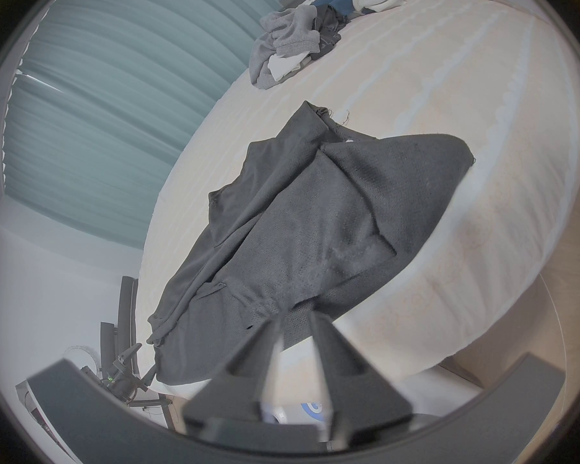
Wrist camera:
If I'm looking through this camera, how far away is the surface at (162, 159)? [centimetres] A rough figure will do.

130 cm.

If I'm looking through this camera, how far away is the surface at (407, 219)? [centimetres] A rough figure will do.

9 cm.

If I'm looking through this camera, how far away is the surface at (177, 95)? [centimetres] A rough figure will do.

96 cm.

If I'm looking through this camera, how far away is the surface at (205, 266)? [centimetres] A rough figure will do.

21 cm.

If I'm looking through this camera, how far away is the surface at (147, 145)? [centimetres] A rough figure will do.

114 cm.

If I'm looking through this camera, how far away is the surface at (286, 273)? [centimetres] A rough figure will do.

12 cm.

